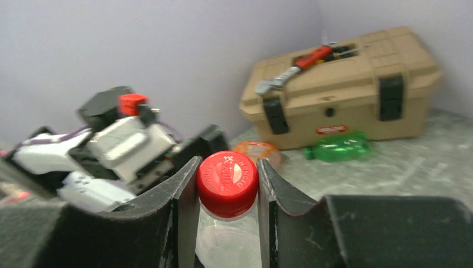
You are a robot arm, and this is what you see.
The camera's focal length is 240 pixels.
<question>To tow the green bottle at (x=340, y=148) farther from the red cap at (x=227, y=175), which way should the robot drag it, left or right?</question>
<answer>Right.</answer>
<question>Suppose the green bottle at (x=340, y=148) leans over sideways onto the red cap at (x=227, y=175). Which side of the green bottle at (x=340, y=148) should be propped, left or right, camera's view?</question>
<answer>Left.</answer>
